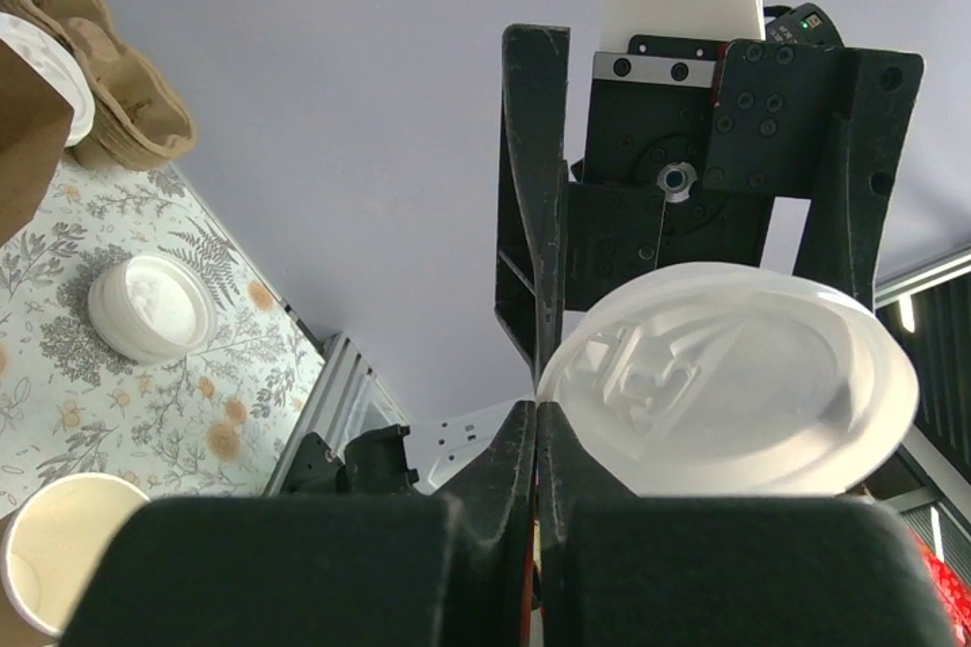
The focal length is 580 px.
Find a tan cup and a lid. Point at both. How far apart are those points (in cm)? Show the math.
Tan cup: at (37, 551), depth ≈ 35.3 cm
Lid: at (729, 378), depth ≈ 16.1 cm
Difference in the image plane ≈ 38.3 cm
Depth difference = 35.3 − 16.1 = 19.2 cm
Total distance = √(difference in the image plane² + depth difference²) = √(38.3² + 19.2²) = 42.8 cm
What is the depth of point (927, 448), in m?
3.821
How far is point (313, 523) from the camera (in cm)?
3.3
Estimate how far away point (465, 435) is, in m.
0.562
